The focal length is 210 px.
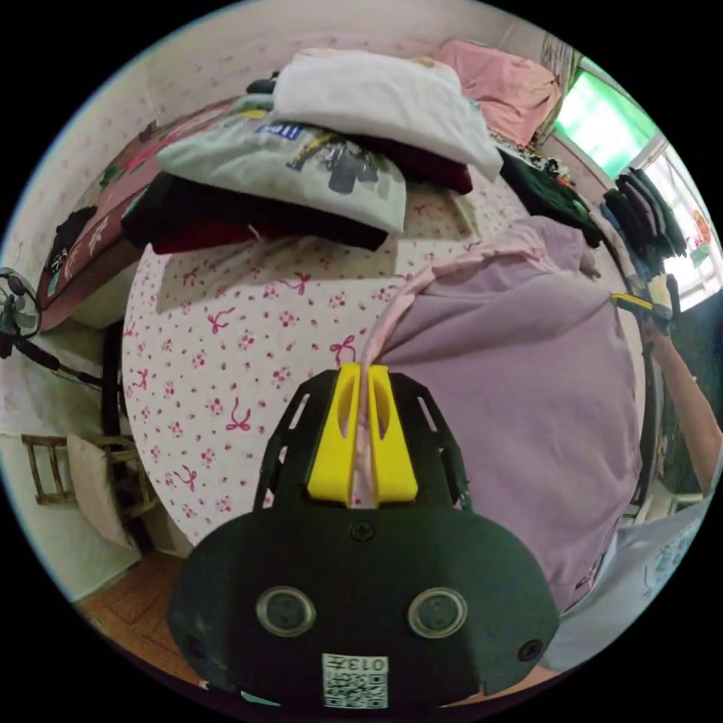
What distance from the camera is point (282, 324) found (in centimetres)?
19.5

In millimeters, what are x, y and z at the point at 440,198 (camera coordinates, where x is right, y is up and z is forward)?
(120, 266, 259)

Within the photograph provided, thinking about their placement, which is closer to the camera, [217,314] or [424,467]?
[424,467]

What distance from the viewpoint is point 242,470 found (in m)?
0.165

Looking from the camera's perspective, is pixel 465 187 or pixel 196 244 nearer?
pixel 196 244

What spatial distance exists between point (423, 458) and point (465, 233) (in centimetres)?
31.1

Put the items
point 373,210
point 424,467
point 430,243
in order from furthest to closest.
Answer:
1. point 430,243
2. point 373,210
3. point 424,467

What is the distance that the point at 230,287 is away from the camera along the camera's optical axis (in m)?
0.196

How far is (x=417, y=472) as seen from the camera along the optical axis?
0.067 metres

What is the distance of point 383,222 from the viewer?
0.549ft

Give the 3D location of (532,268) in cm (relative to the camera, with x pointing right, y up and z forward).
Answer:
(24.8, 14.6, 23.5)

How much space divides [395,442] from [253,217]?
0.703 feet

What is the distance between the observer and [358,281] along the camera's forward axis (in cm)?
21.2

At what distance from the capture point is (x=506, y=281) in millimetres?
220

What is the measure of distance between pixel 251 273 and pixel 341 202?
123mm

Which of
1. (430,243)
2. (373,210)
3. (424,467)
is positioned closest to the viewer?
(424,467)

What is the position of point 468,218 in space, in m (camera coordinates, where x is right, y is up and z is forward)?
(0.159, 0.229, 0.257)

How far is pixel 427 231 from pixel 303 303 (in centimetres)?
18.8

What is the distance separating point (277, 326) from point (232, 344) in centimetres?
5.0

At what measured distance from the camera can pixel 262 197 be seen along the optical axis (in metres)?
0.135

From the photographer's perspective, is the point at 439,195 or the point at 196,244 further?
the point at 439,195

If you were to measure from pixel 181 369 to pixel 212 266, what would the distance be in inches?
4.96

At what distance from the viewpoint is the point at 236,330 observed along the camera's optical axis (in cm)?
18.9
